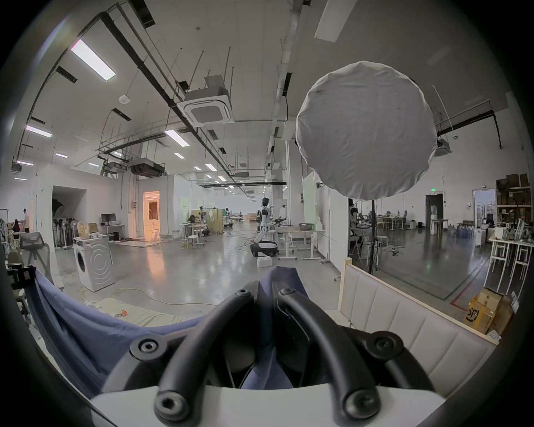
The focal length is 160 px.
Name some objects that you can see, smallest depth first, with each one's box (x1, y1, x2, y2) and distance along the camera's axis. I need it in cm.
- ceiling air conditioner: [177, 75, 234, 127], 245.3 cm
- white stool: [187, 235, 201, 249], 515.1 cm
- ceiling air conditioner: [128, 158, 165, 178], 526.1 cm

